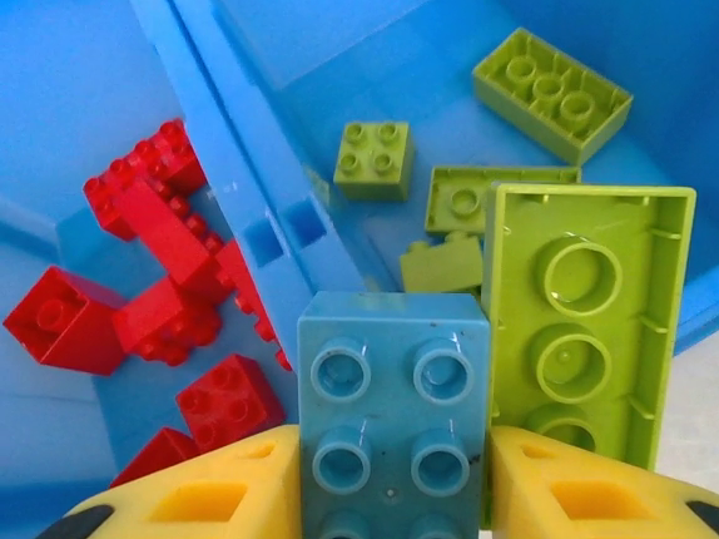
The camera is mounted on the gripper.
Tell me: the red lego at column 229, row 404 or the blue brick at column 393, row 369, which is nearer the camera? the blue brick
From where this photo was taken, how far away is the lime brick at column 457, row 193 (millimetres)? 216 mm
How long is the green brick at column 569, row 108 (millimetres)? 67 mm
